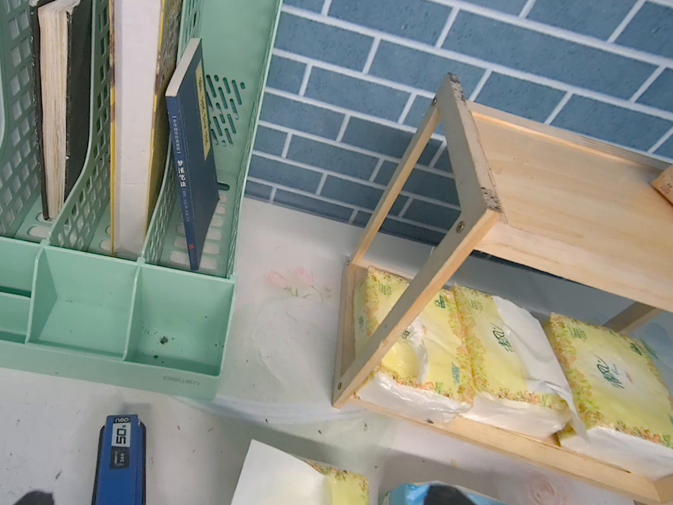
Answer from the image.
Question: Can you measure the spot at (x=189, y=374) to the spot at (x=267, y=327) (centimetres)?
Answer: Estimated: 11.9 cm.

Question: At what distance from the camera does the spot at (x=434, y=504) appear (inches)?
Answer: Close to 3.6 in.

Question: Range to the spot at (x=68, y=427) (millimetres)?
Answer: It's 269 mm away.

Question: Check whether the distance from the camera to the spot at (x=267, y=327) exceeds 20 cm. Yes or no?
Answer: yes

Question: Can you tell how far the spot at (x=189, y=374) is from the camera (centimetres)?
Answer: The camera is 29.9 cm from the spot at (x=189, y=374).

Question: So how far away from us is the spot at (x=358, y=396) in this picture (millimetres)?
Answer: Around 365 mm.

